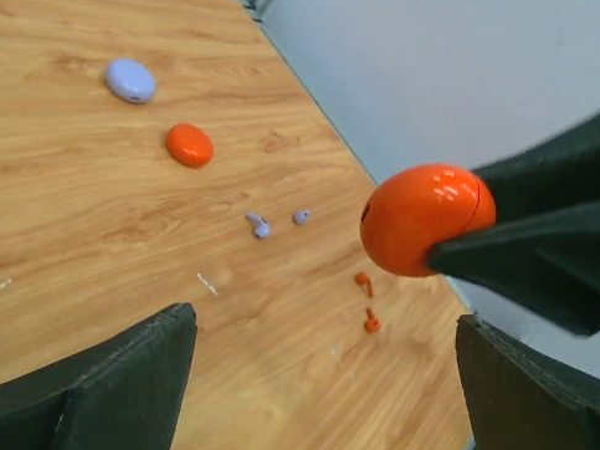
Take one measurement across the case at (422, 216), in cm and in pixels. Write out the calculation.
True size ≈ 4.6 cm
Endpoints: (372, 257), (475, 174)
Size in pixels = √((475 - 372)² + (257 - 174)²) = 132 px
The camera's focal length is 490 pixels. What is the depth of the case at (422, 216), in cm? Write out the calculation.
Depth = focal length · true size / size in pixels = 490 · 4.6 / 132 = 17.1 cm
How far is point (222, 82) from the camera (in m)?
0.621
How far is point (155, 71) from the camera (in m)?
0.546
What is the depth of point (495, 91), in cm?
70.1
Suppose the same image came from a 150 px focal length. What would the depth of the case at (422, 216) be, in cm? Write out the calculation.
Depth = focal length · true size / size in pixels = 150 · 4.6 / 132 = 5.2 cm
